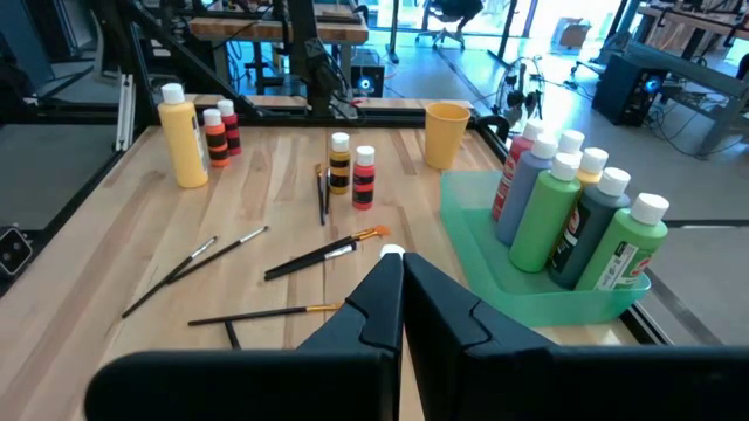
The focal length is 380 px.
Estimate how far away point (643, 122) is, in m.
3.06
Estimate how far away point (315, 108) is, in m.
0.83
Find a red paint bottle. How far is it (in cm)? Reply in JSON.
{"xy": [363, 194], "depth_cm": 58.2}
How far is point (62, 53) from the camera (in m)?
3.36
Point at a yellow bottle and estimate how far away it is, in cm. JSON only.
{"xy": [178, 116], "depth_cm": 54.9}
